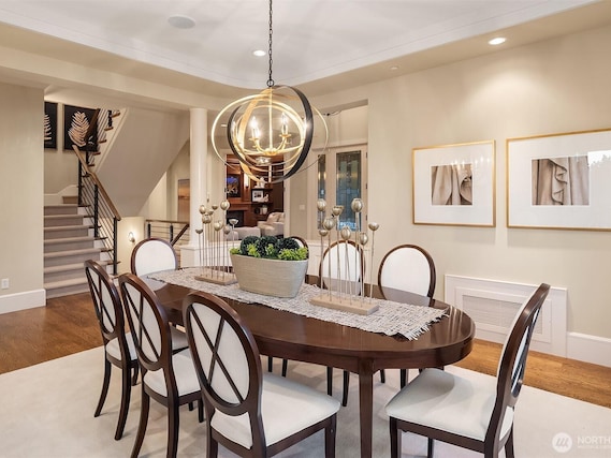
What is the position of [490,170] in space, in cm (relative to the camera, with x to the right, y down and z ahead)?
(168, -54, 368)

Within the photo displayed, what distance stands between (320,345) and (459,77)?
3286 mm

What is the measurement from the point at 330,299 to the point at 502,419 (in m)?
0.97

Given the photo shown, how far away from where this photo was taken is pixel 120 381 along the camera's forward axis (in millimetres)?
2912

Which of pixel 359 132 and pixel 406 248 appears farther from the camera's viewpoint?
pixel 359 132

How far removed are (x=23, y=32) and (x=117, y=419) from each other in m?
3.06

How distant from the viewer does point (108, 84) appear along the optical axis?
164 inches

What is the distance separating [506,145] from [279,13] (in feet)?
7.35

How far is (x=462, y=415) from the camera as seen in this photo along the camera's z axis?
1.60m

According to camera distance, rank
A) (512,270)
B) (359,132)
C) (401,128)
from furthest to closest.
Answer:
(359,132) > (401,128) > (512,270)

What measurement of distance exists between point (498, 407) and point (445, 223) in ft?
8.82

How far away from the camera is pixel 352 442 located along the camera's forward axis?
7.08 feet

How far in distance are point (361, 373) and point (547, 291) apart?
2.68ft

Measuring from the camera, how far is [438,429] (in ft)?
5.23

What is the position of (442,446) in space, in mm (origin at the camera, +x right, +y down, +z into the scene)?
(718, 1138, 2114)

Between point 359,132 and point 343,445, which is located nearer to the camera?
point 343,445

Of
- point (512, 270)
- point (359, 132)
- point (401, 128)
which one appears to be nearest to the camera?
point (512, 270)

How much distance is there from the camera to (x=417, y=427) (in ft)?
5.37

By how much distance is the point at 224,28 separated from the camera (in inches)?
139

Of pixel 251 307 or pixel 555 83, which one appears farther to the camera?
pixel 555 83

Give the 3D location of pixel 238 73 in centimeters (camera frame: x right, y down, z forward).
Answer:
(-77, -180, 469)

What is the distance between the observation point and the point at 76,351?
3510mm

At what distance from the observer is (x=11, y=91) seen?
15.3 ft
